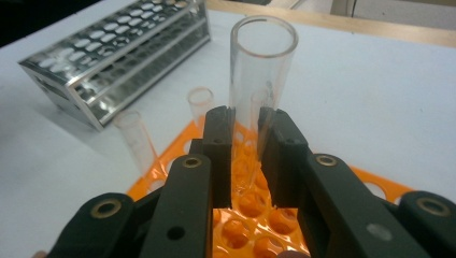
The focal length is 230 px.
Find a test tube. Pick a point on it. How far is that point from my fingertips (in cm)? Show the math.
Where the fingertips would meet: at (246, 146), depth ≈ 11.2 cm
Test tube: at (131, 134), depth ≈ 13.0 cm
Forward = object depth − fingertip depth = 13.0 − 11.2 = 1.8 cm
Right of the fingertips ≈ -6.2 cm
Down from the fingertips ≈ -0.5 cm
Total distance = √(forward² + right² + down²) = √(1.8² + (-6.2)² + (-0.5)²) = 6.5 cm
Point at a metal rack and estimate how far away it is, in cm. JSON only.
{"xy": [96, 70], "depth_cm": 25.6}
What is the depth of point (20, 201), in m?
0.233
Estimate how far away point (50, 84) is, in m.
0.262
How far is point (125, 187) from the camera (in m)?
0.233
